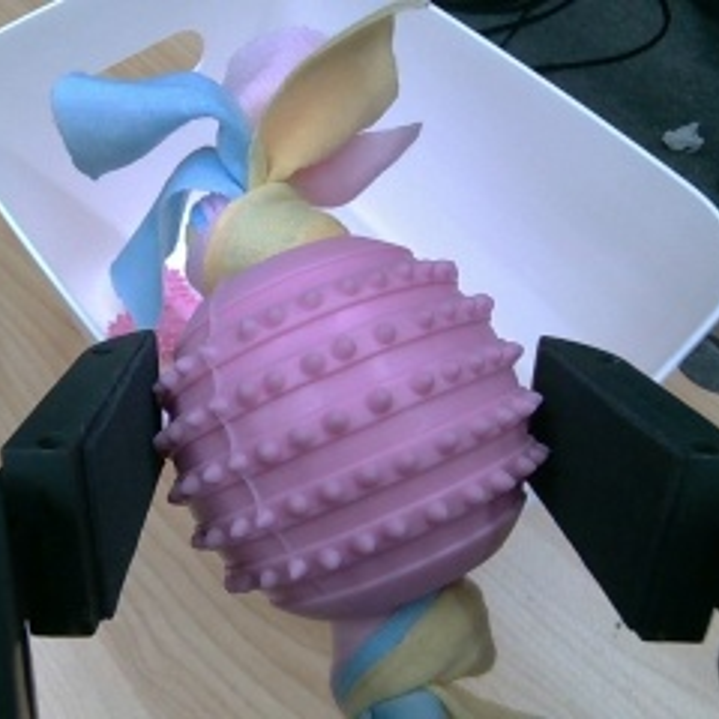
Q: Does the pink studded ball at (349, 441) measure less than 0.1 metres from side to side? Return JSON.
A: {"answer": true}
